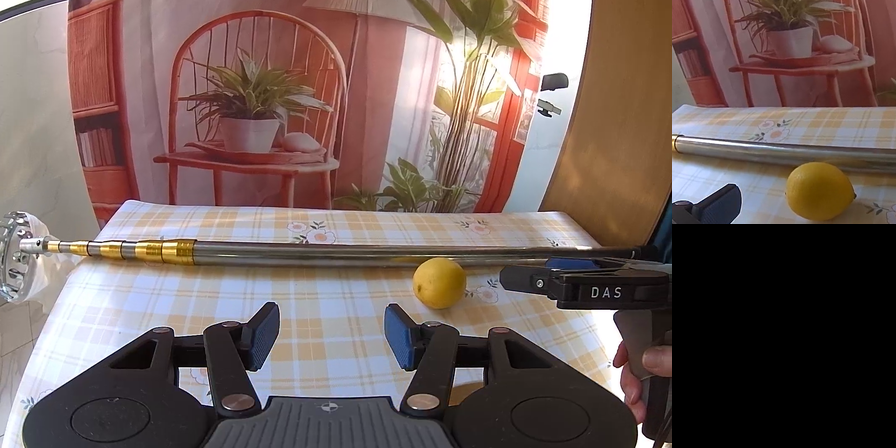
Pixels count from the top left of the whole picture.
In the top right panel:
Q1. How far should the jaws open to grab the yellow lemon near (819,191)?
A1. 6.1 cm.

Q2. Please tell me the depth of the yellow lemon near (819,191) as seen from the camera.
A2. 24.0 cm.

